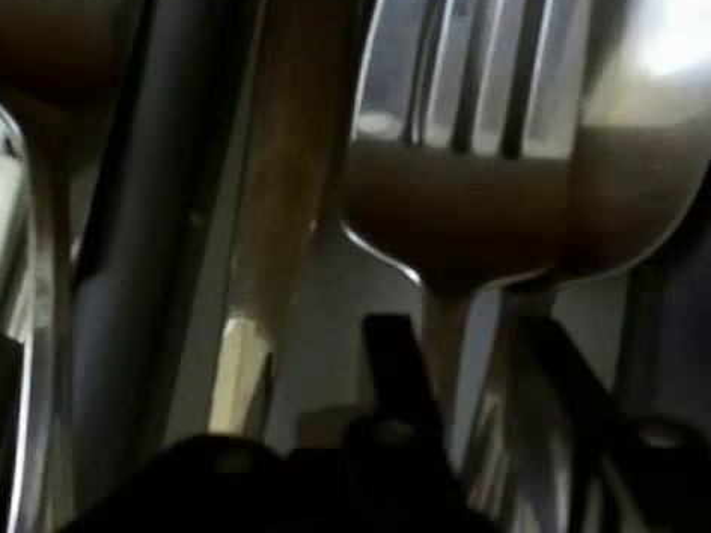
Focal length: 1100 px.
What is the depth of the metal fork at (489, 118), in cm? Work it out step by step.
Actual size ≈ 3.8 cm
Endpoints: (358, 96), (575, 133)
Size in the image = sqrt((575 - 358)^2 + (133 - 96)^2) = 220 px
Distance from the camera = focal length * actual size / size in the image = 1100 * 3.8 / 220 = 19.0 cm
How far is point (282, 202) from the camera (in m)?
0.20
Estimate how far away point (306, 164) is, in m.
0.20
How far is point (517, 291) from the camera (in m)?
0.19
